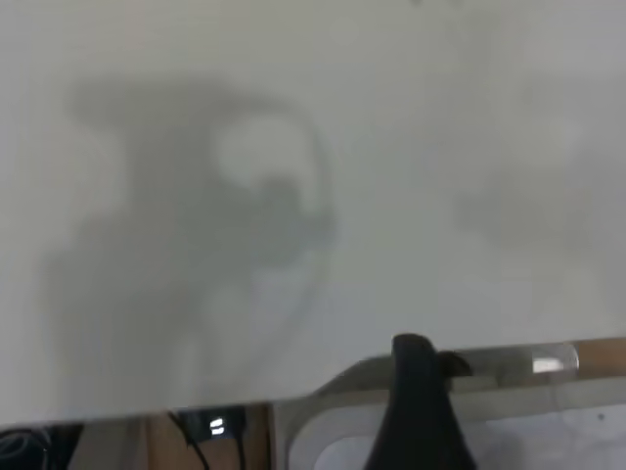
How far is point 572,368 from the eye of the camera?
43.5 centimetres

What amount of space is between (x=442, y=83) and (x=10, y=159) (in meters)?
0.271

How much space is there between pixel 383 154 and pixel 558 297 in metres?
0.161

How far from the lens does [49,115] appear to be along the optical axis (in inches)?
14.08

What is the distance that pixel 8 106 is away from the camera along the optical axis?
35.4 centimetres

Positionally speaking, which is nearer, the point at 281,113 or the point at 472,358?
the point at 281,113

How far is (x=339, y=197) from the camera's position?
0.391 m

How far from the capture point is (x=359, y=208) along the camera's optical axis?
15.51 inches

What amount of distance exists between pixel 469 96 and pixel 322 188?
4.53 inches

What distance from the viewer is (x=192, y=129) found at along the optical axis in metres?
0.371

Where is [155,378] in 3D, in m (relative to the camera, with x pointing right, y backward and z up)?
(-0.106, -0.387, -0.088)

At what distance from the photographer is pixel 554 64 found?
15.85 inches

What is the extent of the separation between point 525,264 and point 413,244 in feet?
0.270

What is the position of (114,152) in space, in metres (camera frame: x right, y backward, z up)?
(-0.124, -0.366, 0.054)

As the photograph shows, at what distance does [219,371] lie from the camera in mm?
393

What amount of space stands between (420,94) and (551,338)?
19.6 centimetres

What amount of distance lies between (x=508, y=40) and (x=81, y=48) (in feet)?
0.876

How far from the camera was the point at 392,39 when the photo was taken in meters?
0.385

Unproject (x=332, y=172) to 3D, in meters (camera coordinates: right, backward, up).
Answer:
(0.008, -0.388, 0.045)
